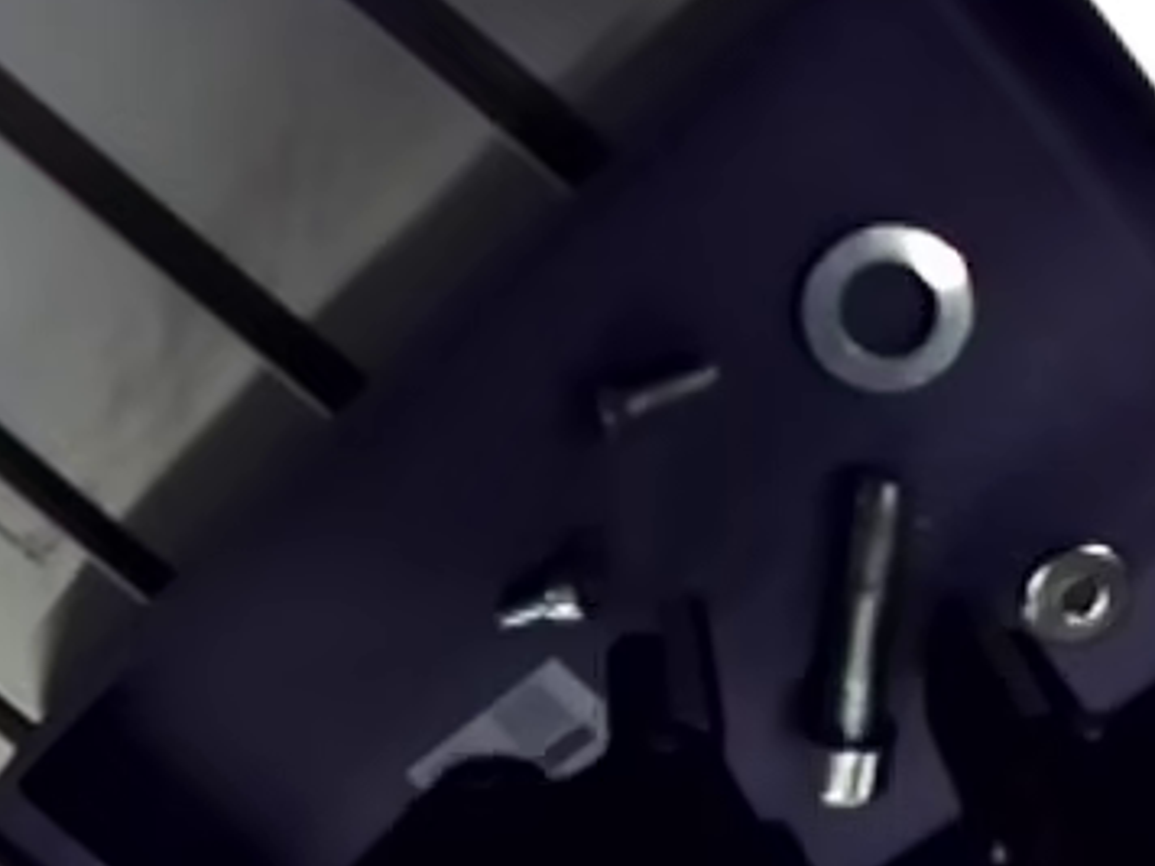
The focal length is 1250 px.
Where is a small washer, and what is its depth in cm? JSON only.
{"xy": [880, 244], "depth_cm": 15.9}
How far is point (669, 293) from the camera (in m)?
0.167
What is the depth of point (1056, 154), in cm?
15.5
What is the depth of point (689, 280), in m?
0.166
